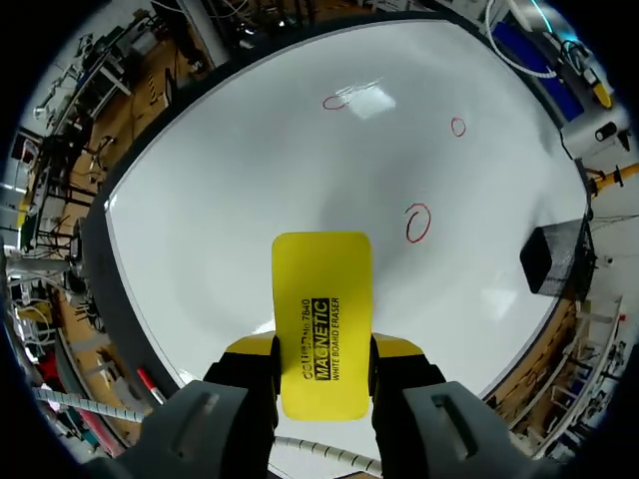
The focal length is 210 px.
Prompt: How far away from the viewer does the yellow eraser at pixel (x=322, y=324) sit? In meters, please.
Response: 0.087 m

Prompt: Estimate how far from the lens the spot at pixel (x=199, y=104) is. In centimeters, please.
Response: 21.2 cm

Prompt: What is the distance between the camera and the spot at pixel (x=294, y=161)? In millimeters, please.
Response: 200 mm

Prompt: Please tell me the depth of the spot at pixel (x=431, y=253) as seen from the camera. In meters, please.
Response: 0.190 m

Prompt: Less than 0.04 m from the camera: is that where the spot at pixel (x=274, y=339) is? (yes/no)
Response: No

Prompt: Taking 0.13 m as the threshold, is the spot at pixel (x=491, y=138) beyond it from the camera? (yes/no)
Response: Yes

